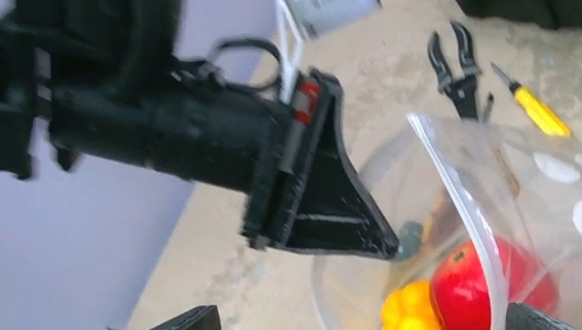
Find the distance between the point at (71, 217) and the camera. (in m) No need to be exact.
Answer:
0.76 metres
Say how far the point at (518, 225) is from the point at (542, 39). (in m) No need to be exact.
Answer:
0.39 metres
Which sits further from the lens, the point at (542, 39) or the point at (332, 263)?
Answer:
the point at (542, 39)
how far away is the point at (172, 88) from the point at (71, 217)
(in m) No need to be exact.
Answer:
0.57 metres
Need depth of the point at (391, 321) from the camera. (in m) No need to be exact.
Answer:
0.34 metres
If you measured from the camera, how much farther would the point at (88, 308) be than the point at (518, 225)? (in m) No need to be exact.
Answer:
0.55 metres
